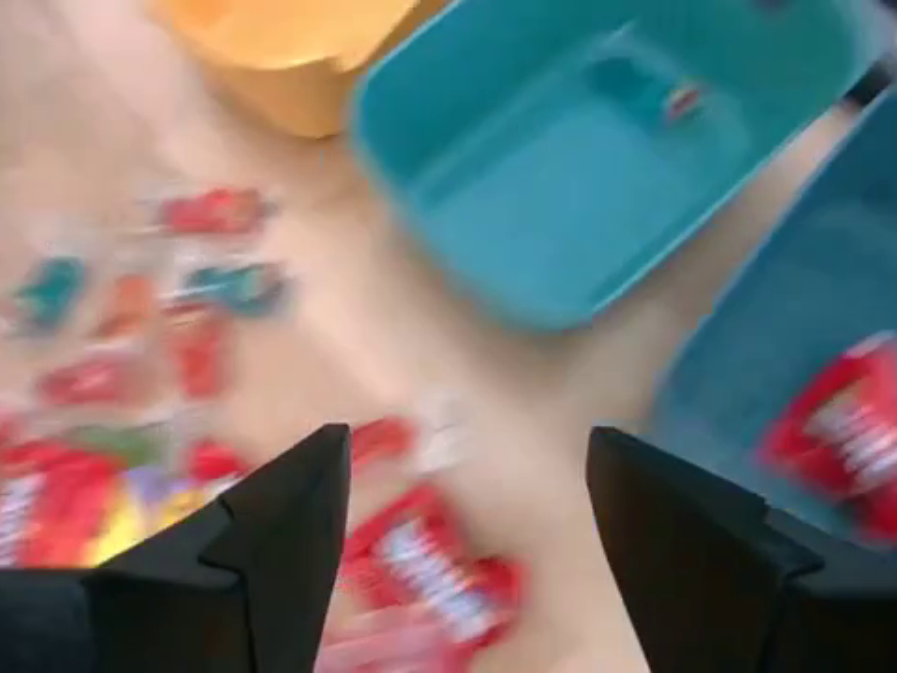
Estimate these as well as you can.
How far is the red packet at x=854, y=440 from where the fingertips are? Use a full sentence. The red packet at x=854, y=440 is located 225 mm from the end effector's fingertips.
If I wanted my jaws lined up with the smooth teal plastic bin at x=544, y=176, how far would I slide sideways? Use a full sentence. Taken left-right from the claw, the smooth teal plastic bin at x=544, y=176 is located 60 mm to the right.
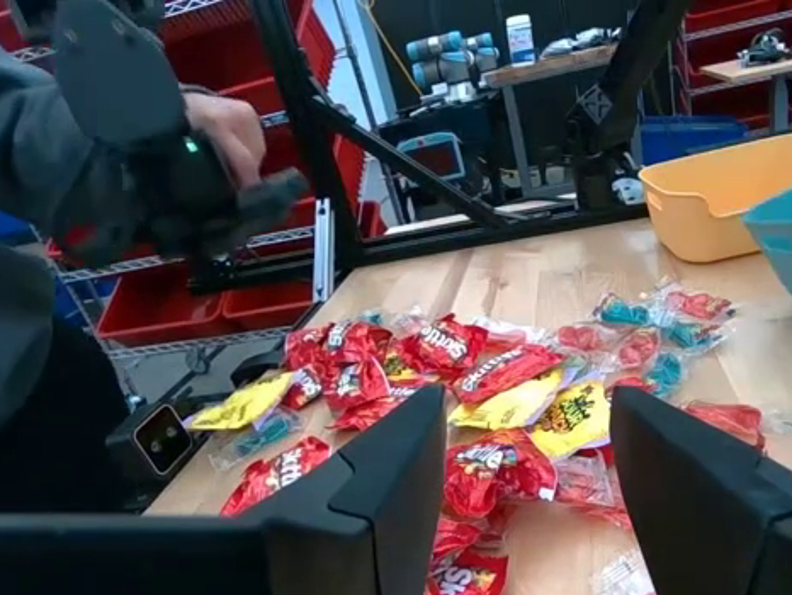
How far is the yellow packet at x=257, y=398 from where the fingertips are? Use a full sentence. The yellow packet at x=257, y=398 is located 405 mm from the end effector's fingertips.
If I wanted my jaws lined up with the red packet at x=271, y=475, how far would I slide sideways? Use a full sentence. Taken left-right from the claw, the red packet at x=271, y=475 is located 153 mm to the left.
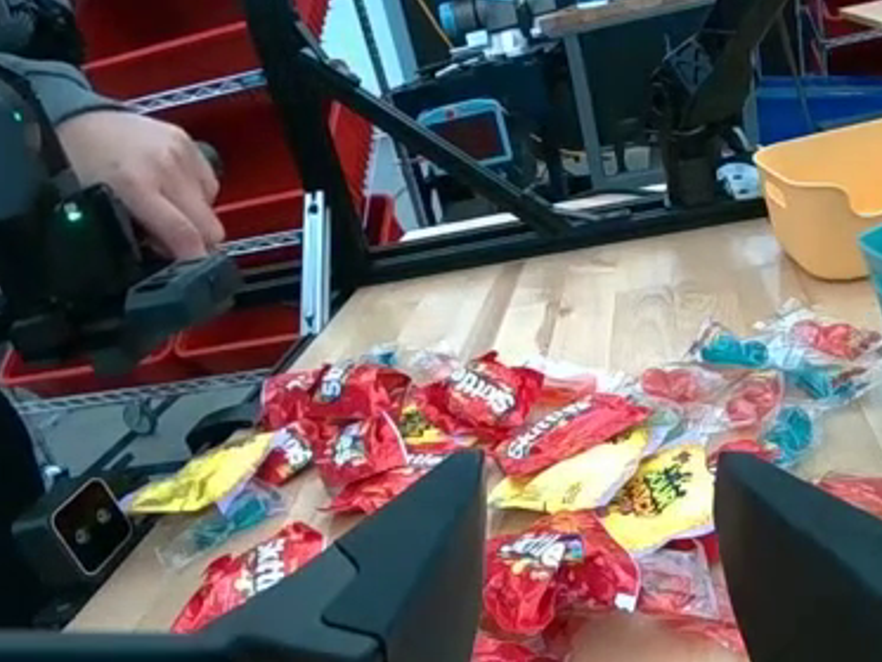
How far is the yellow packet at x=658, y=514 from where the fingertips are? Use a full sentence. The yellow packet at x=658, y=514 is located 245 mm from the end effector's fingertips.
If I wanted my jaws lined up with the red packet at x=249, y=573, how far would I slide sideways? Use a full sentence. Taken left-right from the claw, the red packet at x=249, y=573 is located 149 mm to the left.
